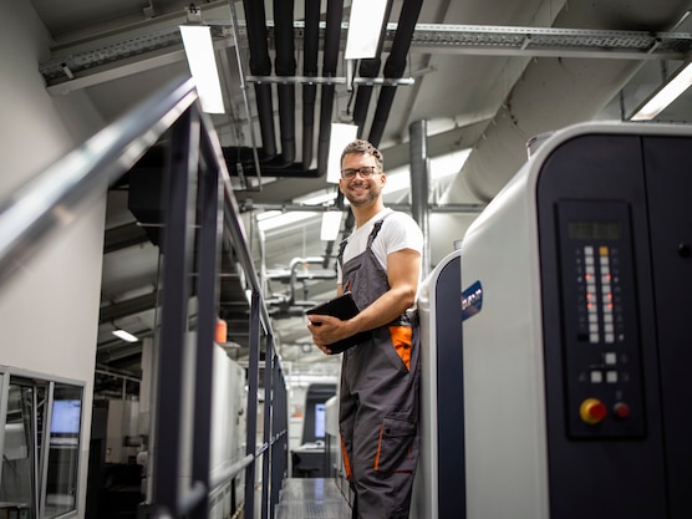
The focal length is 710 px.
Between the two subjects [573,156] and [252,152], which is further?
[252,152]

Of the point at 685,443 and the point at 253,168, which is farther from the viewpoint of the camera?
the point at 253,168

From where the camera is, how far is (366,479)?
6.45 ft

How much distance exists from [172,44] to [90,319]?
2.65 meters

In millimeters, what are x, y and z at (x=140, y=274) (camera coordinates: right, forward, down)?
(-3064, 10487, 222)

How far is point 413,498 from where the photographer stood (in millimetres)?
2214

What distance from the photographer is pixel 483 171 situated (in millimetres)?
6872

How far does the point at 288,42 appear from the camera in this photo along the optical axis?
4688mm

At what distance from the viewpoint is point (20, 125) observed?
4616 mm

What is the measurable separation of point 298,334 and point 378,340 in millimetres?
16437

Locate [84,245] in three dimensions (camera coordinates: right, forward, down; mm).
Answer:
(-2223, 5970, -116)

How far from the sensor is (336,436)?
19.4 ft

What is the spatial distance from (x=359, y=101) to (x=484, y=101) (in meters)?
2.31

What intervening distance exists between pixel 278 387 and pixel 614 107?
12.4 ft

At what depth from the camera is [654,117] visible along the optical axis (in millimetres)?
5473

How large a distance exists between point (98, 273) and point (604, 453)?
5.84 m

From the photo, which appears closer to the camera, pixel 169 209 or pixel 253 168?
pixel 169 209

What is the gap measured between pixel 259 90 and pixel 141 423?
8487 mm

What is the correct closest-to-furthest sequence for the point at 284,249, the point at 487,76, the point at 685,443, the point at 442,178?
the point at 685,443 < the point at 487,76 < the point at 442,178 < the point at 284,249

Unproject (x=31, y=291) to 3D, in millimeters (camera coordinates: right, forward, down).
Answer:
(-2171, 4854, 224)

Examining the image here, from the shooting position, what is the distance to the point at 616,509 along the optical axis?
1.25 m

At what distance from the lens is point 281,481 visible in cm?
559

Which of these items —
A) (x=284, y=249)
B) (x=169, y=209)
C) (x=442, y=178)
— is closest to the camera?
(x=169, y=209)
